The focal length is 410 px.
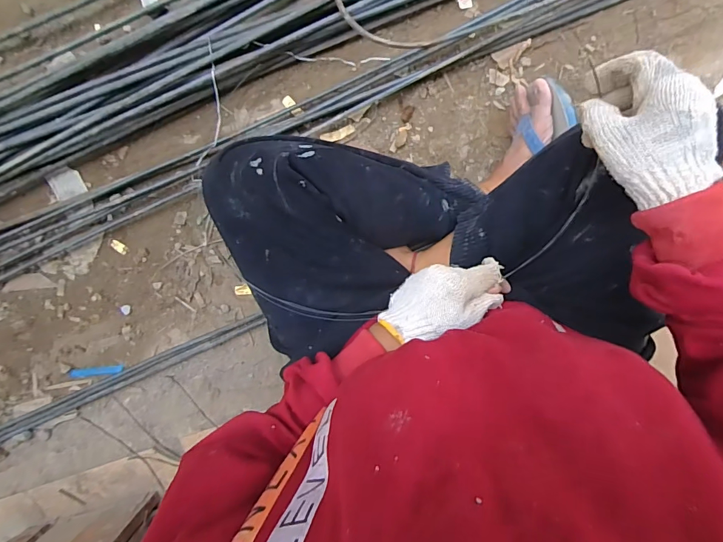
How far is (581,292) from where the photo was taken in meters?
0.45

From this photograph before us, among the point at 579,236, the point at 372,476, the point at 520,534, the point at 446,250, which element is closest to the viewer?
the point at 520,534

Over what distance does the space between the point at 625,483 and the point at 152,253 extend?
0.72 metres

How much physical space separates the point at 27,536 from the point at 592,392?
2.996 ft

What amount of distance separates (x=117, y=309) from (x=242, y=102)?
0.41 m

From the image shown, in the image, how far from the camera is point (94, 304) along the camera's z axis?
2.396 ft

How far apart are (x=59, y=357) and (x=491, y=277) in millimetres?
769

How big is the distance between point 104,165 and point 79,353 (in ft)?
1.11

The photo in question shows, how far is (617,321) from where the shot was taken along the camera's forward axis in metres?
0.47

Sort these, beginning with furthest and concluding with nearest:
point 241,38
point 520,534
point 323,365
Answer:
point 241,38
point 323,365
point 520,534

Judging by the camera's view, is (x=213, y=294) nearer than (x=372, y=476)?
No

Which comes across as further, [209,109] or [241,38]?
[209,109]

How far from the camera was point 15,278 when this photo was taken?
28.66 inches

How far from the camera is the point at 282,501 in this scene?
0.865 ft

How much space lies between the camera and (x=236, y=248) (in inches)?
19.11

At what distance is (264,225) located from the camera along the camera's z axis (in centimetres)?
46.0

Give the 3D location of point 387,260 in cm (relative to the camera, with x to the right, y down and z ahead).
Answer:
(3.3, -1.2, 51.5)

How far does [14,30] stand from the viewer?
2.118ft

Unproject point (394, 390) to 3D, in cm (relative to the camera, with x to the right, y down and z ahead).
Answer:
(2.3, 8.1, 28.3)

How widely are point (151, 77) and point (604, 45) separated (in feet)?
2.26

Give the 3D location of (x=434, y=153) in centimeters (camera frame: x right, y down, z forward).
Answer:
(11.6, -18.6, 65.8)

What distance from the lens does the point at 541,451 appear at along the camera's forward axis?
22.6 centimetres

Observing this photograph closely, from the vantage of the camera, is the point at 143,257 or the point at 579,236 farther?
the point at 143,257
